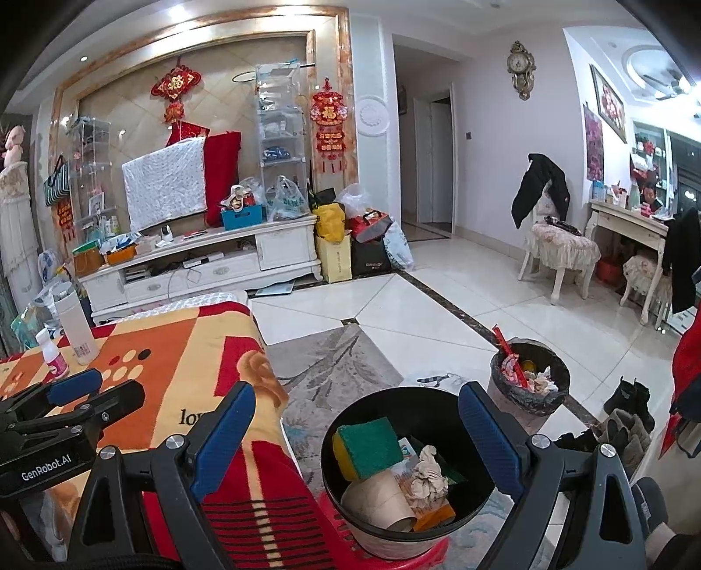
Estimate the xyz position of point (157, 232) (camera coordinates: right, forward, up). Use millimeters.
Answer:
(-1513, 1638, 609)

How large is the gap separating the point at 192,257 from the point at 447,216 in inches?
134.21

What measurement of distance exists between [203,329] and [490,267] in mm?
2263

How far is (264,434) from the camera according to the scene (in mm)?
263

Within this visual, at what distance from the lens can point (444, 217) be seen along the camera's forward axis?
3.727 m

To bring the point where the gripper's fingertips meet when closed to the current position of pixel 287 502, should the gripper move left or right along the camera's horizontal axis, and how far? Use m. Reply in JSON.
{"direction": "left", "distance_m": 0.060}

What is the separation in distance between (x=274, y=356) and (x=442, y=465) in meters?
0.980

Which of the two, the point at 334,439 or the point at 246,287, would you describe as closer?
the point at 334,439

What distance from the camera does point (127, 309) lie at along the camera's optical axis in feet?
4.798

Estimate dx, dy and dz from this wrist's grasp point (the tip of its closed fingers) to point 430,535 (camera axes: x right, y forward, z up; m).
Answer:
(0.068, 0.040, -0.162)

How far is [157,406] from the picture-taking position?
0.911 feet

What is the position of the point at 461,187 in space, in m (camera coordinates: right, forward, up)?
(1.334, 2.876, 1.507)

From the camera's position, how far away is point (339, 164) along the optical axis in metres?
1.896

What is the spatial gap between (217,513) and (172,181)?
7.150 feet

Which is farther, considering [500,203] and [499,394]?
[500,203]

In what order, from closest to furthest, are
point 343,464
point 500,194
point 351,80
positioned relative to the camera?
point 343,464
point 351,80
point 500,194

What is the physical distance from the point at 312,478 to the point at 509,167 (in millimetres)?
2897

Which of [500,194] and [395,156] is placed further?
[500,194]

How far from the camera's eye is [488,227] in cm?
263.2

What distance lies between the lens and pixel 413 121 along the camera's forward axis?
10.680ft

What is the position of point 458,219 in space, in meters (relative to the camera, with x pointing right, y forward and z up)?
(1.329, 3.091, 1.159)

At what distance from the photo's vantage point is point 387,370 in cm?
106.9

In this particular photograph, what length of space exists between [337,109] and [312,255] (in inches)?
47.29

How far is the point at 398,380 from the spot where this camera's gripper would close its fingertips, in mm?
927

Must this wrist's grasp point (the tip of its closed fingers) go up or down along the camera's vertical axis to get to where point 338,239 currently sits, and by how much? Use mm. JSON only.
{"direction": "up", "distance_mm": 517}

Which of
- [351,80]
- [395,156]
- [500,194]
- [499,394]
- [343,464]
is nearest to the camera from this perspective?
[343,464]

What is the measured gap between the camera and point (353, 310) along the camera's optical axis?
153.6cm
